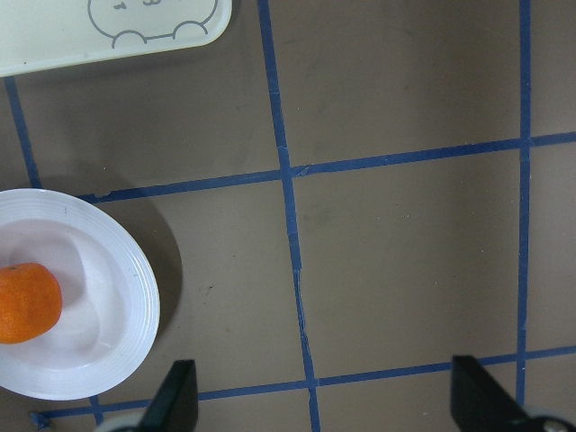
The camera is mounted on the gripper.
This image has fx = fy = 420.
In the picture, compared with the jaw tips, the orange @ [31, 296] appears higher.
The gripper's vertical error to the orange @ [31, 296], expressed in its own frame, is 0.039 m down.
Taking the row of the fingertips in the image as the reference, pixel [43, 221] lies above it.
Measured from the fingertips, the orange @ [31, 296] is 0.329 m away.
